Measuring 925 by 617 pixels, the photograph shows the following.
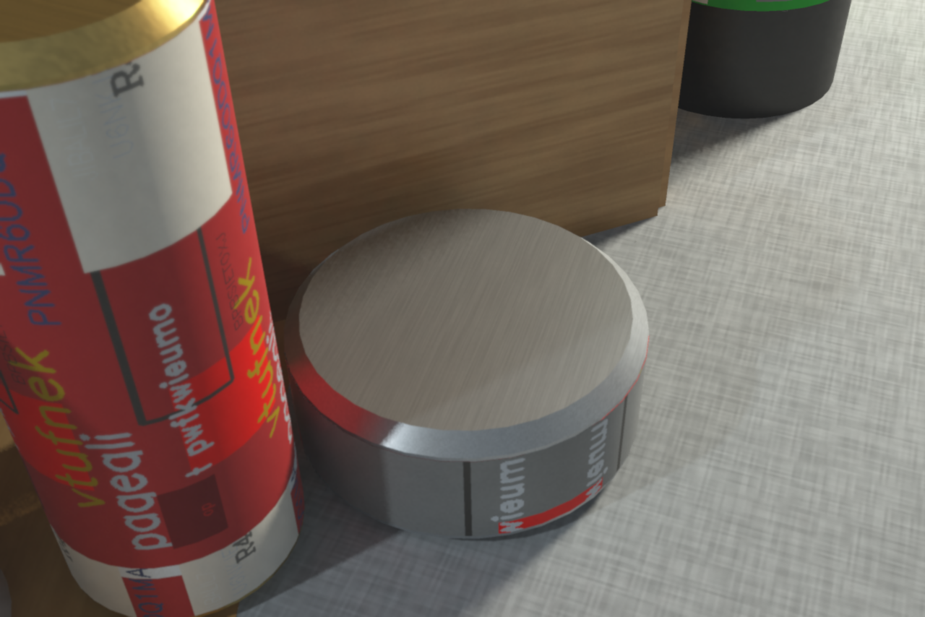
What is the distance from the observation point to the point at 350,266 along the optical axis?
0.265 m

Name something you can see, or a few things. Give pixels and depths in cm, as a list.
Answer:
- can (467, 371): 23.7 cm

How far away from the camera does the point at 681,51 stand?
305mm

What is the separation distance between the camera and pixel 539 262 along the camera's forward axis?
265mm

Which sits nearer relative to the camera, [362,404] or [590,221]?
[362,404]

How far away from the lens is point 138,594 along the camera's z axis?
0.725ft

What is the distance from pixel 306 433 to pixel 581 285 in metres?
0.073

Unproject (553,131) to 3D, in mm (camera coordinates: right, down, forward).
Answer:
(25, -48, 300)

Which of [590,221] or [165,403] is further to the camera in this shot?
[590,221]

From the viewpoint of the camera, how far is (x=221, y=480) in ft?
0.680

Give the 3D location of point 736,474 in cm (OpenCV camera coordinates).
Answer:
(6.5, 3.9, 25.9)

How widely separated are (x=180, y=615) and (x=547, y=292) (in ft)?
0.353

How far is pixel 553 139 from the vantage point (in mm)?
302

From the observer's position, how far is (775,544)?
24.4cm

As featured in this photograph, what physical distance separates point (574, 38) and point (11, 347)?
16.6 centimetres

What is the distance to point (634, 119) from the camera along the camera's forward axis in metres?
0.309

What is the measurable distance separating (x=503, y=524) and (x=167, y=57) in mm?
129

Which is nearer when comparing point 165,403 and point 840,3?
point 165,403
